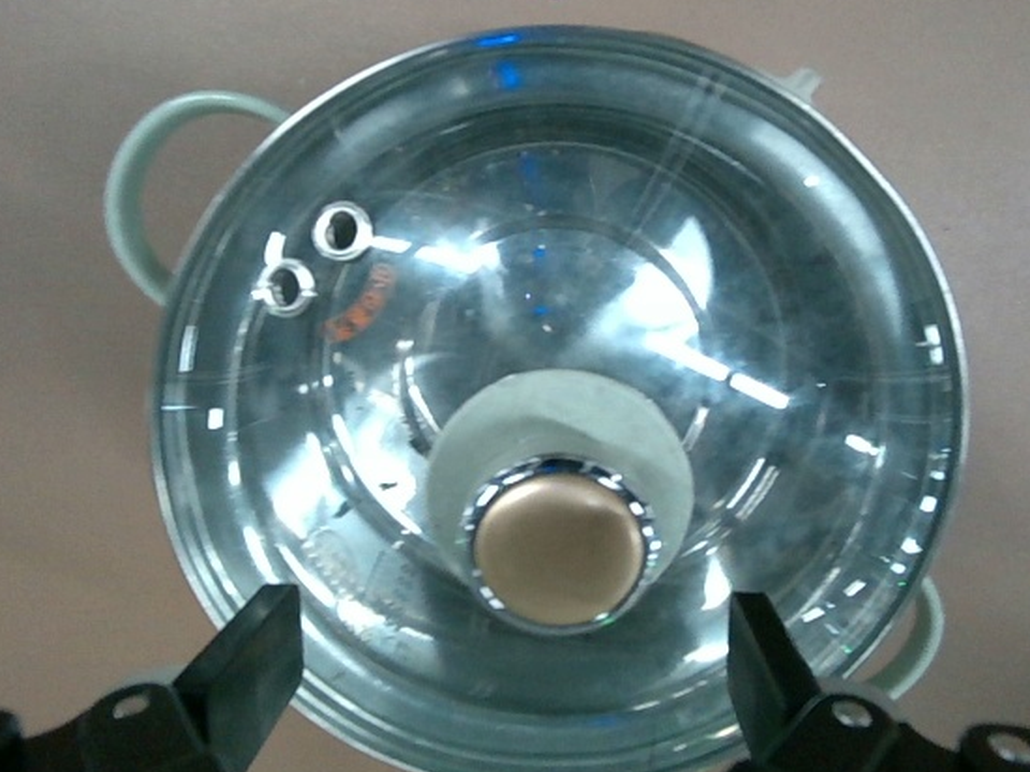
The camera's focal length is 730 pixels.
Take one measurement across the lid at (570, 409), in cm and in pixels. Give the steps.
Actual size ~ 24.1 cm
Edge pixels: (154, 409), (963, 409)
Size in the image = 963 - 154 = 809 px
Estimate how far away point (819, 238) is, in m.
0.23
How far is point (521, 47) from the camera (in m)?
0.19
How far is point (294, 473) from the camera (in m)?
0.24
